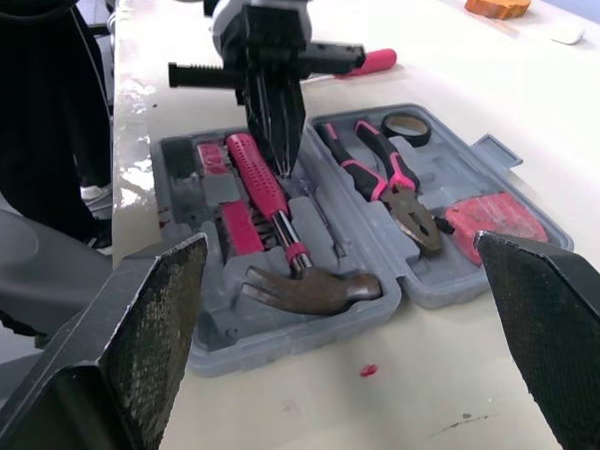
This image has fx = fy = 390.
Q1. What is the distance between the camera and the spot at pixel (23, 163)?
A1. 0.889 metres

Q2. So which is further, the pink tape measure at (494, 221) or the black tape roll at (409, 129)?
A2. the black tape roll

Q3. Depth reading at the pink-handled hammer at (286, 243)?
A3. 0.239 metres

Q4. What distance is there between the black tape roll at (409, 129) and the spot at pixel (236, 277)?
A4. 0.205 metres

